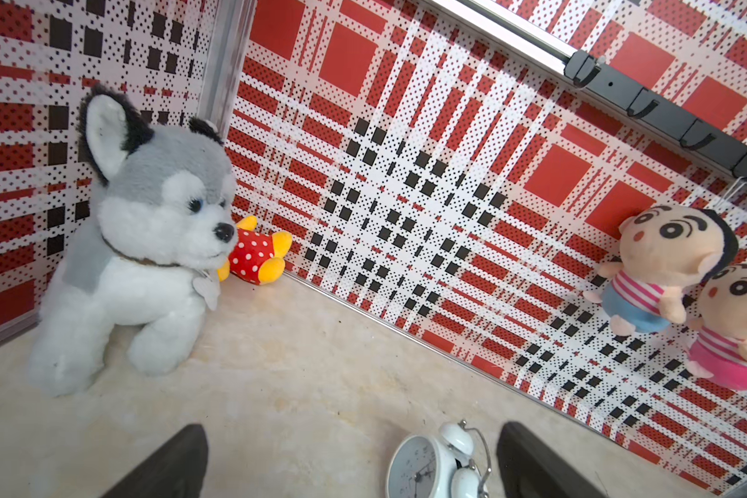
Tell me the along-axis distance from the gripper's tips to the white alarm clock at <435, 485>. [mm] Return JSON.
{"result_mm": 90}
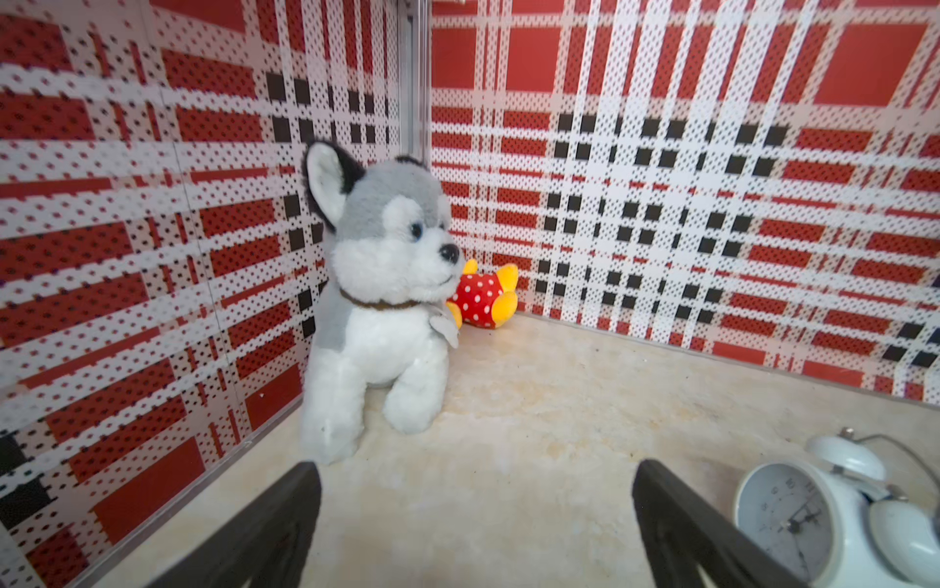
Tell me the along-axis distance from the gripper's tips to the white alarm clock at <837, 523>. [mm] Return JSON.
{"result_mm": 41}
